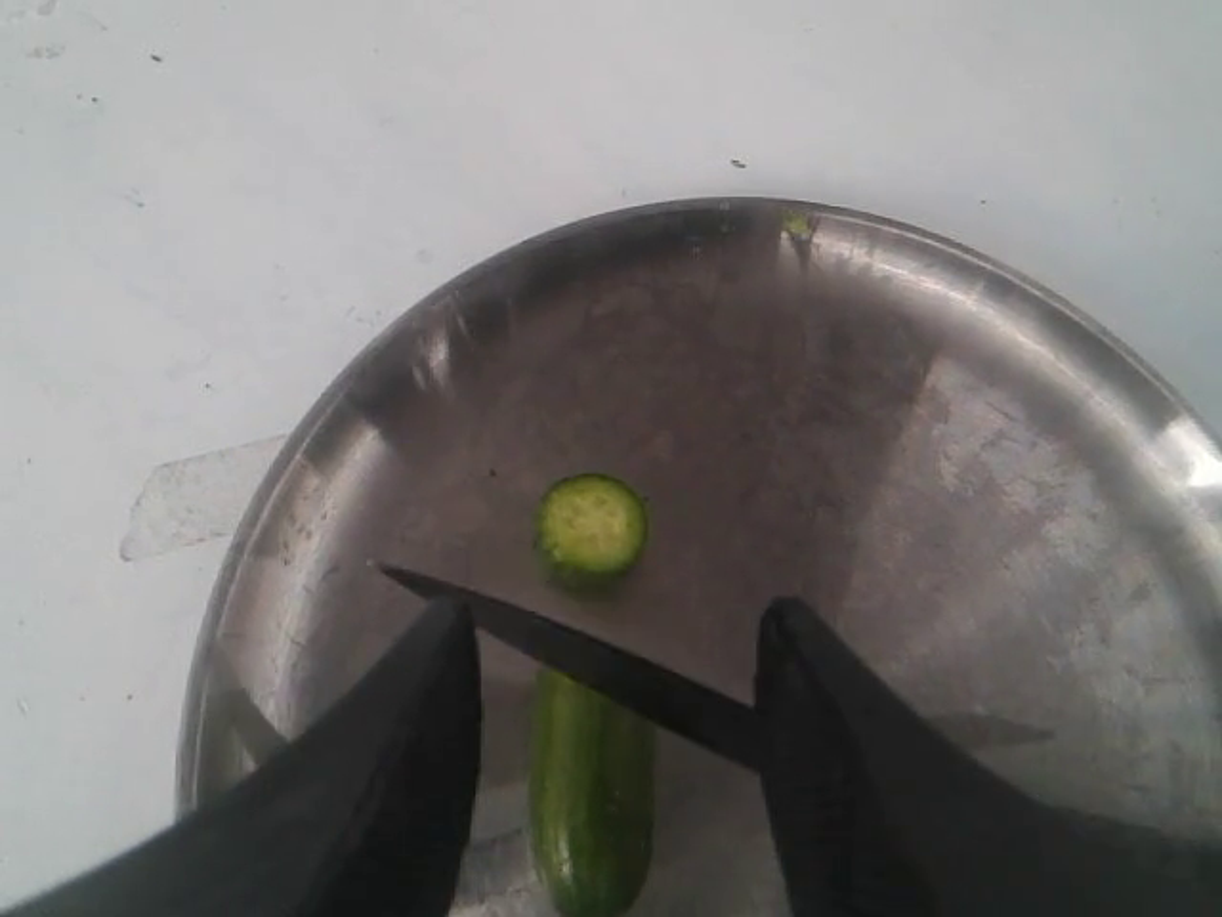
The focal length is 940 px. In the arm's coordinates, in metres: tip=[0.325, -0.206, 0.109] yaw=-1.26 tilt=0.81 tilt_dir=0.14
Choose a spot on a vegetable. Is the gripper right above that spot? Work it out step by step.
Vegetable: pixel (594, 824)
Where the gripper would land: (557, 727)
Error right in the image ≈ 0.006 m
Error up in the image ≈ -0.017 m
Image right, in the arm's axes = (cos(yaw), sin(yaw)) = (cos(-1.26), sin(-1.26)) = (0.306, -0.952)
Image up, in the arm's axes = (-sin(yaw), cos(yaw)) = (0.952, 0.306)
Move = error right * image right + error up * image up = 0.006 * (0.306, -0.952) + (-0.017) * (0.952, 0.306) = (-0.014, -0.011) m
New position = tip + move = (0.325, -0.206) + (-0.014, -0.011) = (0.311, -0.217) m
Length of the move = sqrt((-0.014)^2 + (-0.011)^2) = 0.018 m
Lined up (within 0.02 m)? 0.018 < 0.02, so yes
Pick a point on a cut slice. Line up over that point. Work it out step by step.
Cut slice: pixel (594, 528)
Where the gripper would land: (557, 727)
Error right in the image ≈ 0.008 m
Error up in the image ≈ 0.042 m
Image right, in the arm's axes = (cos(yaw), sin(yaw)) = (cos(-1.26), sin(-1.26)) = (0.306, -0.952)
Image up, in the arm's axes = (-sin(yaw), cos(yaw)) = (0.952, 0.306)
Move = error right * image right + error up * image up = 0.008 * (0.306, -0.952) + 0.042 * (0.952, 0.306) = (0.042, 0.005) m
New position = tip + move = (0.325, -0.206) + (0.042, 0.005) = (0.367, -0.201) m
Length of the move = sqrt(0.042^2 + 0.005^2) = 0.042 m
Lined up before moving (within 0.02 m)? 0.042 >= 0.02, so no
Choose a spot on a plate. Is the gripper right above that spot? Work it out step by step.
Plate: pixel (955, 478)
Where the gripper would land: (557, 727)
Error right in the image ≈ 0.103 m
Error up in the image ≈ 0.066 m
Image right, in the arm's axes = (cos(yaw), sin(yaw)) = (cos(-1.26), sin(-1.26)) = (0.306, -0.952)
Image up, in the arm's axes = (-sin(yaw), cos(yaw)) = (0.952, 0.306)
Move = error right * image right + error up * image up = 0.103 * (0.306, -0.952) + 0.066 * (0.952, 0.306) = (0.094, -0.078) m
New position = tip + move = (0.325, -0.206) + (0.094, -0.078) = (0.419, -0.284) m
Length of the move = sqrt(0.094^2 + (-0.078)^2) = 0.122 m
Lined up (within 0.02 m)? 0.122 >= 0.02, so no
